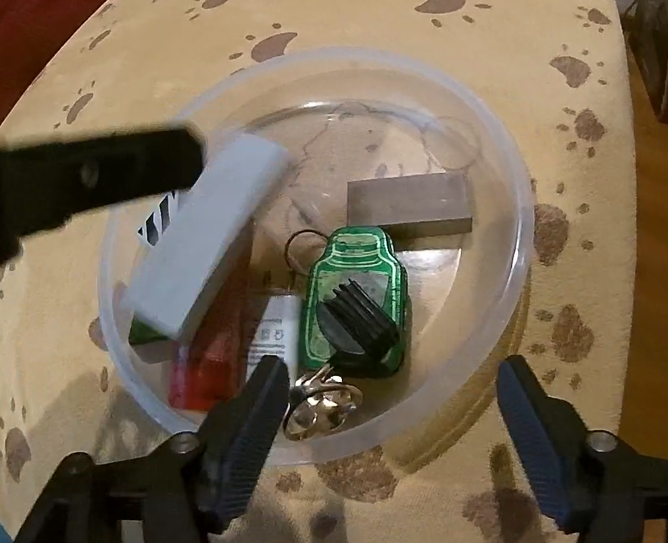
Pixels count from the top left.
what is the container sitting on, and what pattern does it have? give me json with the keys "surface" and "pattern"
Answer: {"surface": "cloth-covered table", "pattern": "paw prints"}
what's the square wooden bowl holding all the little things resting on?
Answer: the bowl is actually round and see-through plastic, and it's sitting on a patterned cloth.
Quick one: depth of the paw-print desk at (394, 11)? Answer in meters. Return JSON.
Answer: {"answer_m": 0.274}
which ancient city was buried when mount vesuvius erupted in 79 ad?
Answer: pompeii was buried by that eruption, along with nearby herculaneum.
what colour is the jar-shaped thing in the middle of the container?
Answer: it's mostly green.
